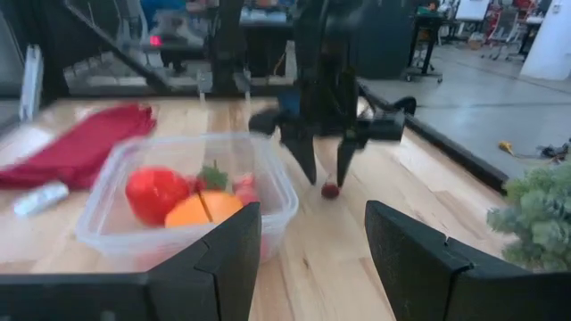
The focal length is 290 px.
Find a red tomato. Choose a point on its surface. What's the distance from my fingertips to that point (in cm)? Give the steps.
Where the fingertips would meet: at (314, 211), depth ≈ 10.9 cm
Red tomato: at (157, 188), depth ≈ 28.4 cm
Ahead = object depth − fingertip depth = 28.4 − 10.9 = 17.5 cm
Right of the fingertips ≈ -13.8 cm
Down from the fingertips ≈ 0.8 cm
Straight-line distance = √(ahead² + right² + down²) = √(17.5² + (-13.8)² + 0.8²) = 22.3 cm
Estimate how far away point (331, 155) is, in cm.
47.5
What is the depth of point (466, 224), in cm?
34.0
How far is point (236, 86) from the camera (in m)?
0.703
